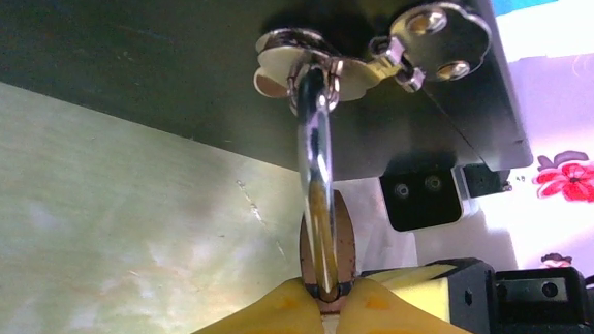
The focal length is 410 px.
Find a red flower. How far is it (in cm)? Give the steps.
Location: (580, 181)
Edge pixels: (575, 200), (577, 163)
Apparent size = sqrt((577 - 575)^2 + (200 - 163)^2) = 37 px
Real size: about 6.0 cm
Depth = focal length * real size / apparent size = 410 * 6.0 / 37 = 66.5 cm
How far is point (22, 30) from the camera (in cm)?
6.1
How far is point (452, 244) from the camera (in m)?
0.202
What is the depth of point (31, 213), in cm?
8.3
